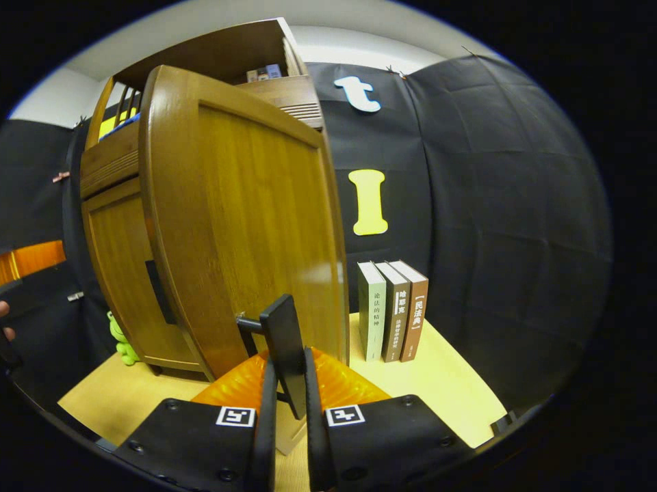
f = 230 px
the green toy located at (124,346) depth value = 41.4 cm
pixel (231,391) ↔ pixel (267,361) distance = 3.5 cm
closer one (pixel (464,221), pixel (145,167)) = Pixel (145,167)
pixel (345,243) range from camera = 98.3 cm
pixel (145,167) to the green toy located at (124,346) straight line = 79.4 cm
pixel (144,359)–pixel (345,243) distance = 91.9 cm
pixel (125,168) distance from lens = 26.0 cm
